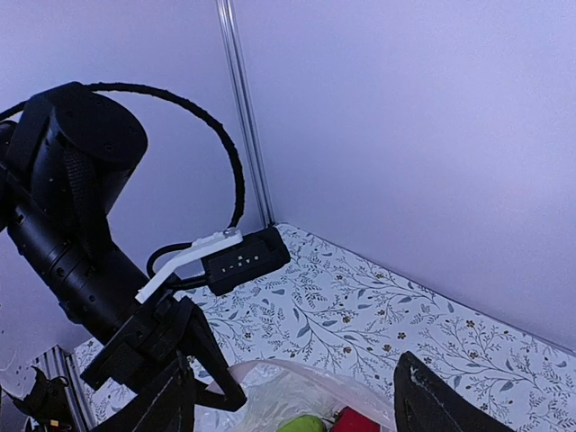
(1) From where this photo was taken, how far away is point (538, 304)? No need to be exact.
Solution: 0.43 m
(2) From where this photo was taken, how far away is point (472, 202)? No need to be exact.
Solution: 0.47 m
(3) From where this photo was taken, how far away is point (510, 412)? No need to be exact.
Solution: 0.33 m
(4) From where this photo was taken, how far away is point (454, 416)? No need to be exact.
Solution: 0.05 m
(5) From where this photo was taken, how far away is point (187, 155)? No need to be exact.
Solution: 0.73 m
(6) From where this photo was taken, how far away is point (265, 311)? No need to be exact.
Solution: 0.64 m
